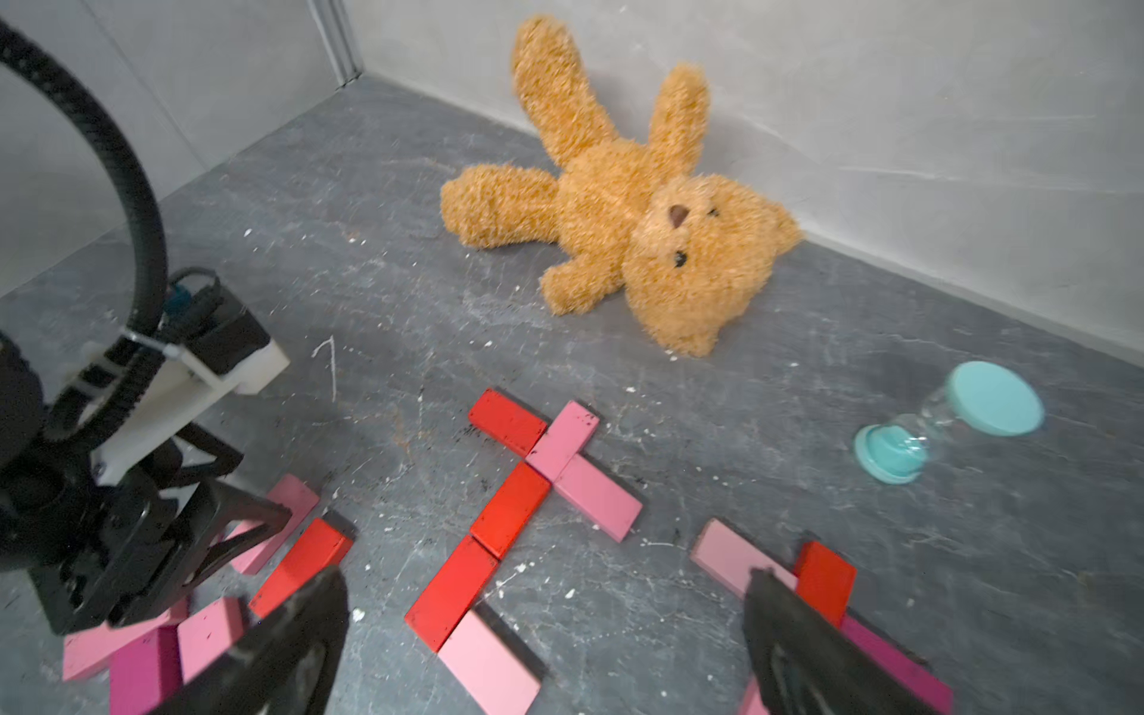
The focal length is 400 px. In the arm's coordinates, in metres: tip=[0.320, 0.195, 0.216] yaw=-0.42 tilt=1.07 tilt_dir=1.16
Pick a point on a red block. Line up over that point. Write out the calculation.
Red block: at (443, 604)
Where the gripper would land: (554, 631)
Error right in the image ≈ -0.072 m
Error up in the image ≈ 0.012 m
Image right, in the arm's axes = (cos(yaw), sin(yaw)) = (cos(-0.42), sin(-0.42)) = (0.913, -0.408)
Image up, in the arm's axes = (-sin(yaw), cos(yaw)) = (0.408, 0.913)
Move = error right × image right + error up × image up = -0.072 × (0.913, -0.408) + 0.012 × (0.408, 0.913) = (-0.061, 0.040) m
New position = tip + move = (0.320, 0.195) + (-0.061, 0.040) = (0.259, 0.235) m
Length of the move = √((-0.061)² + 0.040²) = 0.073 m
Lined up to begin with (within 0.02 m)? 0.073 ≥ 0.02, so no
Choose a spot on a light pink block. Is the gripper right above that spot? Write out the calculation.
Light pink block: at (605, 502)
Where the gripper would land: (554, 631)
Error right in the image ≈ 0.037 m
Error up in the image ≈ 0.072 m
Image right, in the arm's axes = (cos(yaw), sin(yaw)) = (cos(-0.42), sin(-0.42)) = (0.913, -0.408)
Image up, in the arm's axes = (-sin(yaw), cos(yaw)) = (0.408, 0.913)
Move = error right × image right + error up × image up = 0.037 × (0.913, -0.408) + 0.072 × (0.408, 0.913) = (0.063, 0.051) m
New position = tip + move = (0.320, 0.195) + (0.063, 0.051) = (0.383, 0.246) m
Length of the move = √(0.063² + 0.051²) = 0.081 m
Lined up (within 0.02 m)? 0.081 ≥ 0.02, so no
